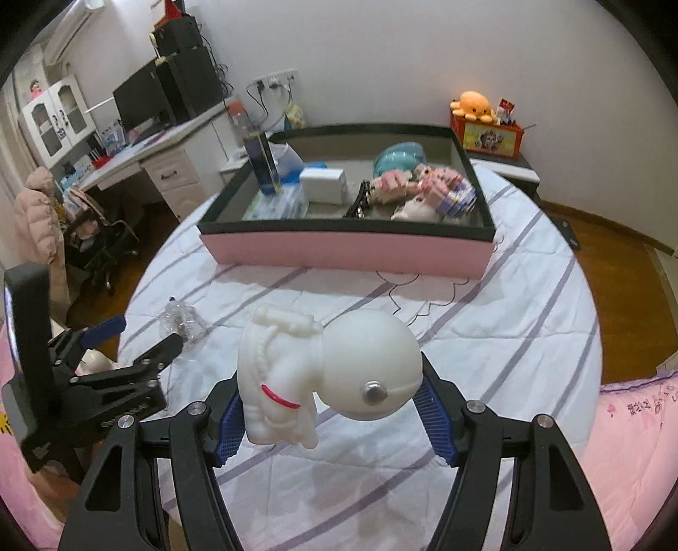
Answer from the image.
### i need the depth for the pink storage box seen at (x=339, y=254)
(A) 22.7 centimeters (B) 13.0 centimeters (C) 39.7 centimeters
A

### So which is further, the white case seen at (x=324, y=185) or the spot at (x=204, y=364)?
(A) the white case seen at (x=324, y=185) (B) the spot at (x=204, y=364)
A

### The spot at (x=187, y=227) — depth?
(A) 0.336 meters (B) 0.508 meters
A

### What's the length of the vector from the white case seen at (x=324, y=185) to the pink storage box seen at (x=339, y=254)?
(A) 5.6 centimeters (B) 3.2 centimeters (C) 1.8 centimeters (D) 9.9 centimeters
D

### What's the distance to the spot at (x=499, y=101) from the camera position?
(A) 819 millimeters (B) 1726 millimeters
A

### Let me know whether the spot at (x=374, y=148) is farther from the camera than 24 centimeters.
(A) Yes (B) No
A

